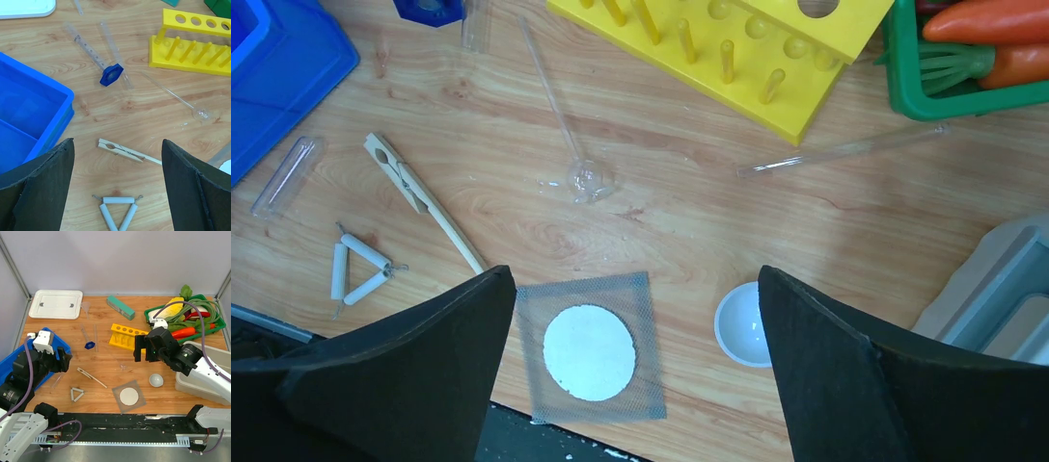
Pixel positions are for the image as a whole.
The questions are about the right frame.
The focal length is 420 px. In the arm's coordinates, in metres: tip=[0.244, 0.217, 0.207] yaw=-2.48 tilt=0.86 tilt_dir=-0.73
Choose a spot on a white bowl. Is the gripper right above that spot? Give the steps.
White bowl: pixel (739, 326)
Where the gripper would land: (682, 243)
Error right in the picture ≈ 0.046 m
Error up in the picture ≈ -0.063 m
Picture right, in the arm's axes = (cos(yaw), sin(yaw)) = (cos(-2.48), sin(-2.48)) = (-0.789, -0.614)
Picture up, in the arm's axes = (-sin(yaw), cos(yaw)) = (0.614, -0.789)
Move = error right × picture right + error up × picture up = 0.046 × (-0.789, -0.614) + (-0.063) × (0.614, -0.789) = (-0.075, 0.021) m
New position = tip + move = (0.244, 0.217) + (-0.075, 0.021) = (0.169, 0.238) m
Distance to move = √((-0.075)² + 0.021²) = 0.078 m
Lined up (within 0.02 m)? 0.078 ≥ 0.02, so no
